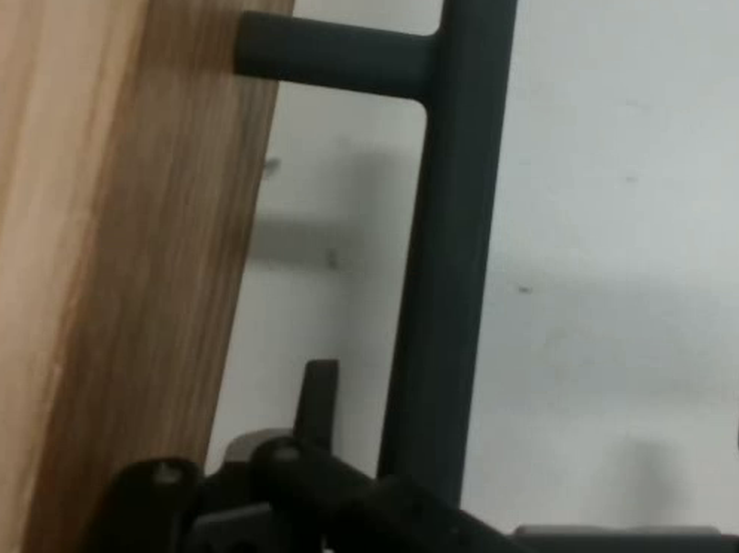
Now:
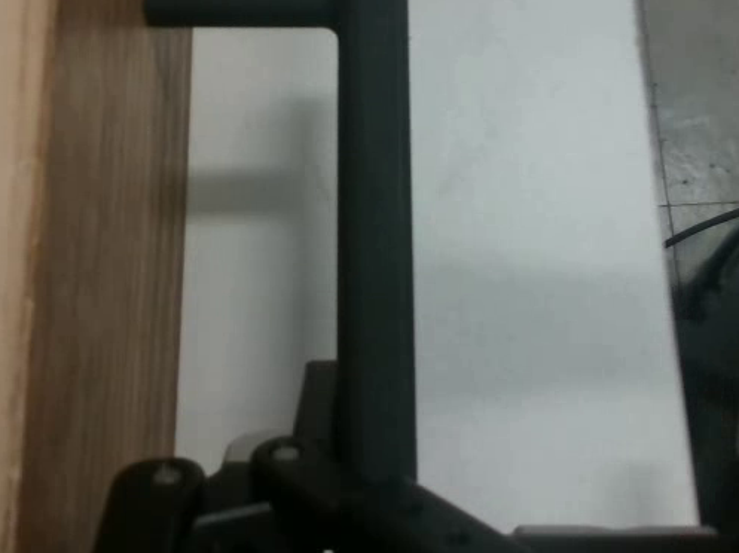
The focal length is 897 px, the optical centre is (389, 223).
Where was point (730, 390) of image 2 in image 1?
out of view
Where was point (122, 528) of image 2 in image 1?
on the gripper
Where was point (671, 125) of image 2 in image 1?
out of view
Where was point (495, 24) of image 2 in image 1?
out of view
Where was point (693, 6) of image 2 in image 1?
out of view
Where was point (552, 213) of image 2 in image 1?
out of view
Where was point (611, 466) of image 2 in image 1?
out of view
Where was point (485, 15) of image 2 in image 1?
out of view
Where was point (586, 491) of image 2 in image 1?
out of view
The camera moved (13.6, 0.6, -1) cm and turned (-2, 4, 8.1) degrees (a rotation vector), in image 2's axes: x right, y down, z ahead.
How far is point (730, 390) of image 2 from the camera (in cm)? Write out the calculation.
In image 1: out of view, so can't triangulate
Depth ≈ 65.8 cm
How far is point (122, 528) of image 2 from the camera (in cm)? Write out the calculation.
In image 1: it moves with the camera, so can't triangulate
Depth ≈ 10.9 cm
